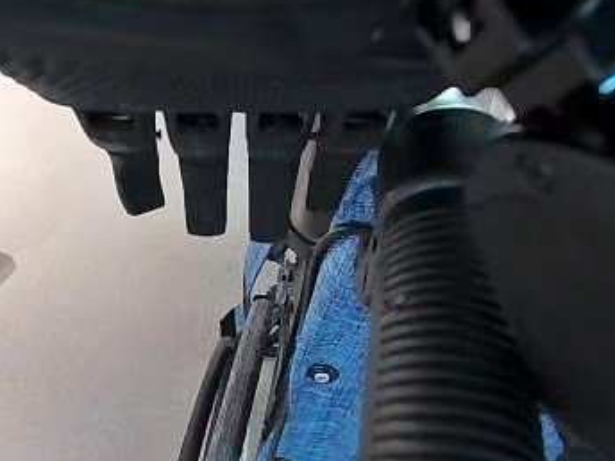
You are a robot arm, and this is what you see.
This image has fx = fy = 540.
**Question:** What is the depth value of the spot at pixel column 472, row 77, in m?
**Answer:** Around 0.065 m.

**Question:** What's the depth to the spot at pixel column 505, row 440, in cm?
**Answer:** Around 6.5 cm.

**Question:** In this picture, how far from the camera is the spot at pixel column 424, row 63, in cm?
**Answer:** Around 7.1 cm.

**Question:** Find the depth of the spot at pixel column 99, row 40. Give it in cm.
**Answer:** Around 6.3 cm.

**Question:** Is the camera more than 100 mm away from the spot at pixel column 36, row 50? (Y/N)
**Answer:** N.

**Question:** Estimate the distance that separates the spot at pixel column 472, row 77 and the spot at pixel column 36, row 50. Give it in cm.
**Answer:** Around 5.0 cm.

